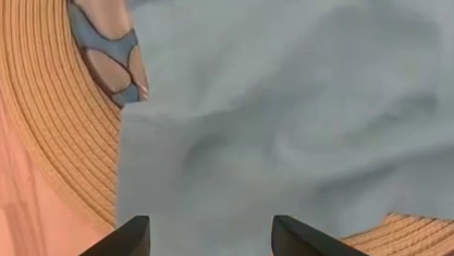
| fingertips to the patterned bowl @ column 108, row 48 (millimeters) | 153 |
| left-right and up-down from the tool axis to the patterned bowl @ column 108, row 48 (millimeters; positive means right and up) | -54, 49 |
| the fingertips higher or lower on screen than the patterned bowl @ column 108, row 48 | lower |
